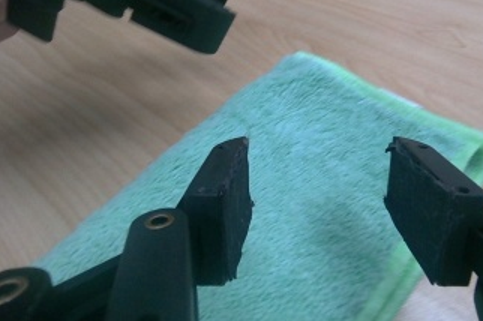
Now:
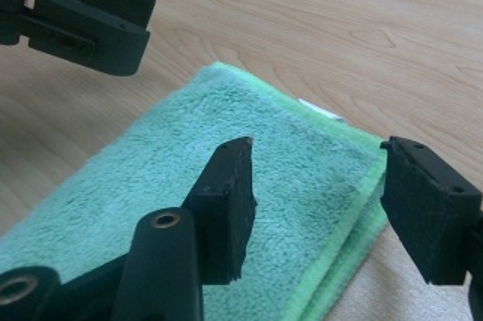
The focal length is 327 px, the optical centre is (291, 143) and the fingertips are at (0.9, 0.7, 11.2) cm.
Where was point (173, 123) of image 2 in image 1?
[263, 104]
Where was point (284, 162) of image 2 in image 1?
[371, 144]
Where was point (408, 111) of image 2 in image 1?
[482, 106]
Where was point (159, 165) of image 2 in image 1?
[253, 141]
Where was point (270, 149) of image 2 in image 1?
[357, 132]
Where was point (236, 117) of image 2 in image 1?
[322, 102]
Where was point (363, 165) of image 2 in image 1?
[450, 150]
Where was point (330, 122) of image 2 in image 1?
[414, 110]
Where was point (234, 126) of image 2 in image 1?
[321, 110]
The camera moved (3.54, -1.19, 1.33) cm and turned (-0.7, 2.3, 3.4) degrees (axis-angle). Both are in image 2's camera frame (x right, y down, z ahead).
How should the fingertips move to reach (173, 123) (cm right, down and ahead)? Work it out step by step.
In image 1: (263, 104)
Lens distortion: small
Corrected for the turn = (263, 104) rotated by (0.7, -2.3, -3.4) degrees = (247, 102)
Disparity in x = 247 - 173 = 74 px
Pixels from centre = 247 - 291 = -44 px
Depth = (focal length * move right - pixels from centre * move ahead) / disparity = (327 * 3.54 - (-44) * 1.33) / 74 = (1157.58 - (-58.52)) / 74 = 1216.1 / 74 = 16.4 cm
Right of the camera = (x - centre x) * depth / focal length = (173 - 291) * 16.4 / 327 = -5.9 cm
Down from the camera = (y - centre y) * depth / focal length = (123 - 143) * 16.4 / 327 = -1.0 cm
From the fingertips = (right, down, depth) - fingertips = (-5.9, -1.0, 16.4) - (0.9, 0.7, 11.2) = (-6.8, -1.7, 5.2) cm
Is that point where the fingertips would close? no
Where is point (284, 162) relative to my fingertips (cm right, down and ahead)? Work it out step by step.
In image 1: (371, 144)
Lens distortion: small
Corrected for the turn = (371, 144) rotated by (0.7, -2.3, -3.4) degrees = (357, 136)
Disparity in x = 357 - 284 = 73 px
Pixels from centre = 357 - 291 = 66 px
Depth = (focal length * move right - pixels from centre * move ahead) / disparity = (327 * 3.54 - 66 * 1.33) / 73 = (1157.58 - 87.78) / 73 = 1069.8 / 73 = 14.7 cm
Right of the camera = (x - centre x) * depth / focal length = (284 - 291) * 14.7 / 327 = -0.3 cm
Down from the camera = (y - centre y) * depth / focal length = (162 - 143) * 14.7 / 327 = 0.9 cm
From the fingertips = (right, down, depth) - fingertips = (-0.3, 0.9, 14.7) - (0.9, 0.7, 11.2) = (-1.2, 0.2, 3.5) cm
Is that point where the fingertips would close? no
